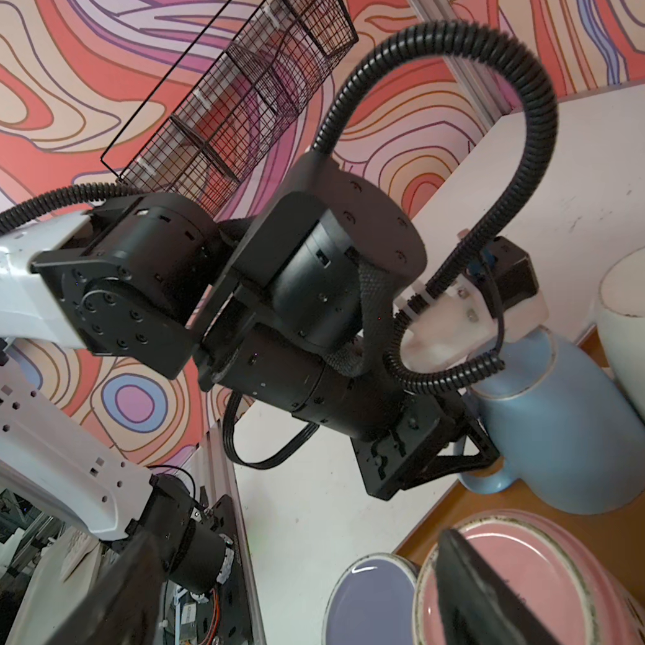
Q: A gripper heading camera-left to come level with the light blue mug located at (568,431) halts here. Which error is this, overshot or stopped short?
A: overshot
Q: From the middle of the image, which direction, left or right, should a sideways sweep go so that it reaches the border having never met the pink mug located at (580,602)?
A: left
